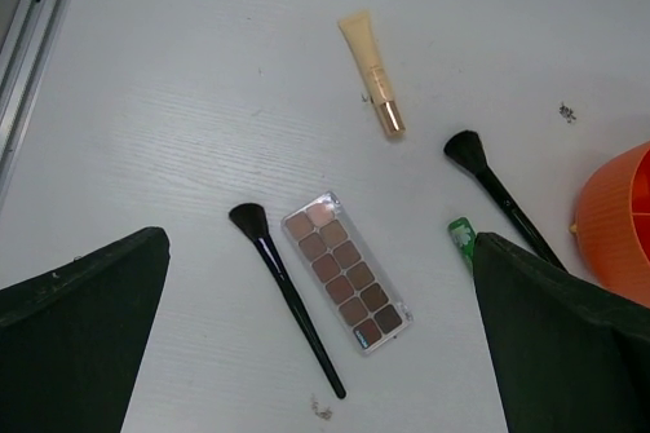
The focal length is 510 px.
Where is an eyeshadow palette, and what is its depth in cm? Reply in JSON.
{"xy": [371, 310], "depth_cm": 41.6}
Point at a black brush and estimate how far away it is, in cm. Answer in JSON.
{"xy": [247, 216], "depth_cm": 41.7}
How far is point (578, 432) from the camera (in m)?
0.085
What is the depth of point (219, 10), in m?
0.471
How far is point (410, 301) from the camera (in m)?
0.426
